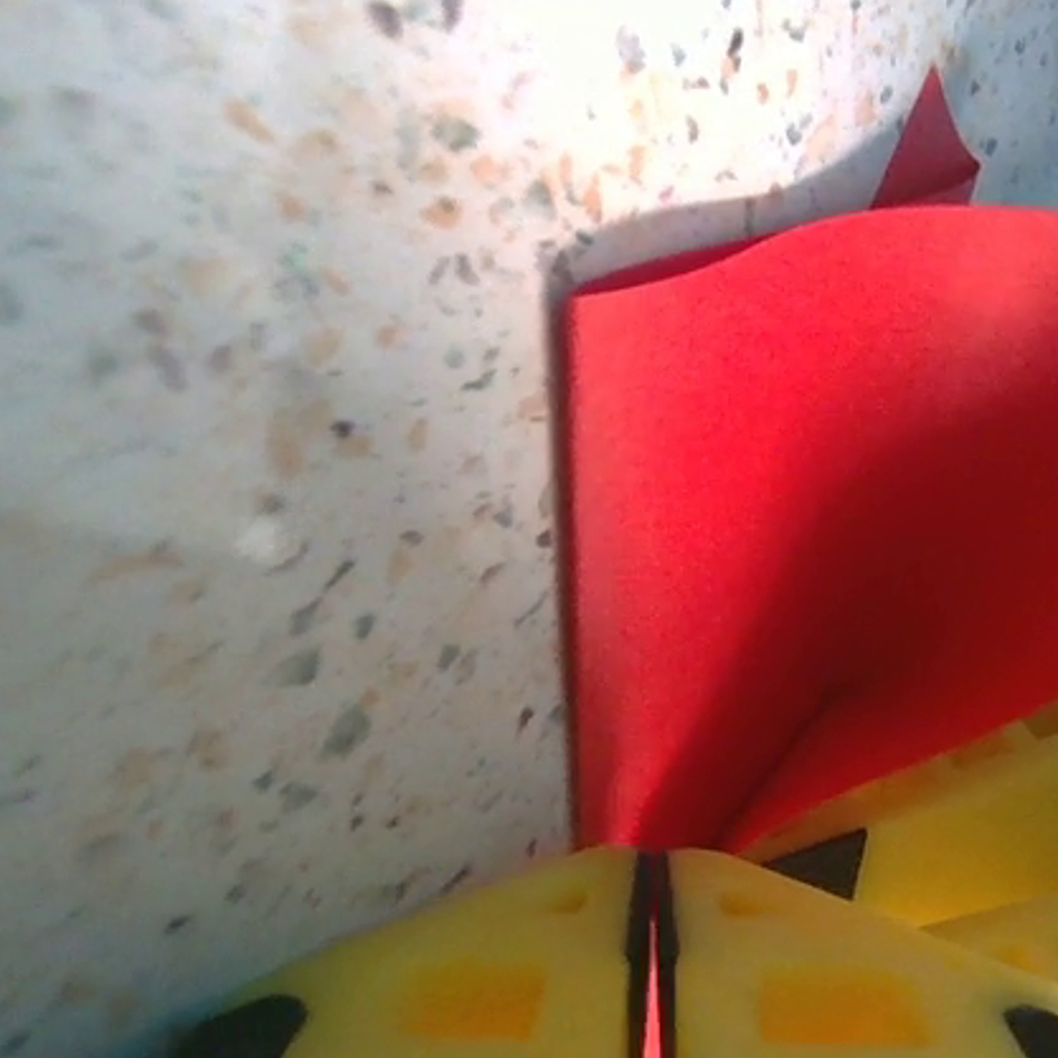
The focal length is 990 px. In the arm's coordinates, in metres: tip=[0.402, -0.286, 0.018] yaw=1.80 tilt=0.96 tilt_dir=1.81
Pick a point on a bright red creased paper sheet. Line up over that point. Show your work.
Bright red creased paper sheet: pixel (901, 460)
Where the gripper would land: (652, 896)
Error right in the picture ≈ 0.035 m
Error up in the picture ≈ 0.034 m
Picture right, in the arm's axes = (cos(yaw), sin(yaw)) = (cos(1.80), sin(1.80)) = (-0.227, 0.974)
Picture up, in the arm's axes = (-sin(yaw), cos(yaw)) = (-0.974, -0.227)
Move = error right × picture right + error up × picture up = 0.035 × (-0.227, 0.974) + 0.034 × (-0.974, -0.227) = (-0.041, 0.026) m
New position = tip + move = (0.402, -0.286) + (-0.041, 0.026) = (0.361, -0.260) m
Length of the move = √((-0.041)² + 0.026²) = 0.049 m
Already lined up (within 0.02 m)? 0.049 ≥ 0.02, so no
